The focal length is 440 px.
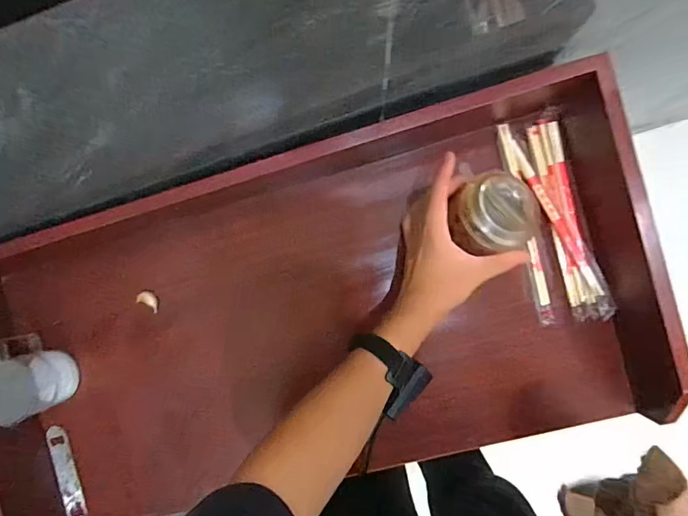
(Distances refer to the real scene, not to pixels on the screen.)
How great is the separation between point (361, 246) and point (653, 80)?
1.363m

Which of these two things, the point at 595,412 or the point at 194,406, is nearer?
the point at 595,412

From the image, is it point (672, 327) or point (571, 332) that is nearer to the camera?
point (672, 327)

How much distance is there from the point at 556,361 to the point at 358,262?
284mm

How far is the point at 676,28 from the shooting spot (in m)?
1.415

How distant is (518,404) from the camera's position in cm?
58.2

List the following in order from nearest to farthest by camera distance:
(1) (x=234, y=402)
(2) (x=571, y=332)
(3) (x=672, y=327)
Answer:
1. (3) (x=672, y=327)
2. (2) (x=571, y=332)
3. (1) (x=234, y=402)

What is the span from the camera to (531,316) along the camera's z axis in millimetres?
569

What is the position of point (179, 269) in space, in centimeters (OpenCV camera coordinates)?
(-22.9, 1.7, 59.7)

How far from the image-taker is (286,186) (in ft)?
1.993

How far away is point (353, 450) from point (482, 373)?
0.244 meters

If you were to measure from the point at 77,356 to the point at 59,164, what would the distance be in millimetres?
340

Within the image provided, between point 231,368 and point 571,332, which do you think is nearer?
point 571,332

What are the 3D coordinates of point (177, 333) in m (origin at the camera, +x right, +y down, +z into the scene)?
(-0.244, 0.111, 0.623)

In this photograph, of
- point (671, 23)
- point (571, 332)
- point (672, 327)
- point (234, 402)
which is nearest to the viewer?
point (672, 327)

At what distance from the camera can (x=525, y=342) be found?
0.574 metres

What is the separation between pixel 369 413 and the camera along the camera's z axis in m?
0.428

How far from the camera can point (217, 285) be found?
0.614 meters

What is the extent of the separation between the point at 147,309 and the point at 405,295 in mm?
373

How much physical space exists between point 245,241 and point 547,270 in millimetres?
393

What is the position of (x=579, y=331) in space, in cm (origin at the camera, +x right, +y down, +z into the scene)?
(28.9, 9.2, 56.1)

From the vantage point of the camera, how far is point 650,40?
1445 mm

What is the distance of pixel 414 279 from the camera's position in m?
0.487
